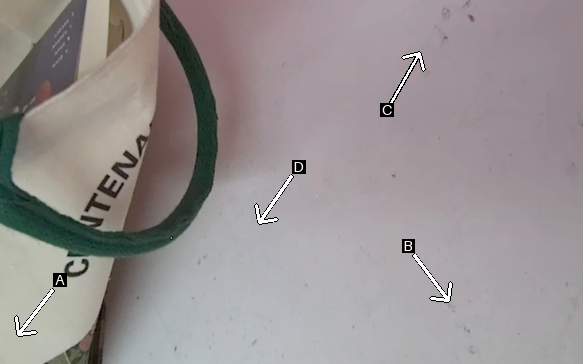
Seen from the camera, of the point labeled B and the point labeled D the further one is the point labeled D.
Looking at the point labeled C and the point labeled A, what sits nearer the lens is the point labeled A.
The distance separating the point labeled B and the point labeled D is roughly 5 in.
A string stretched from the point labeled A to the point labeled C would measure 11 in.
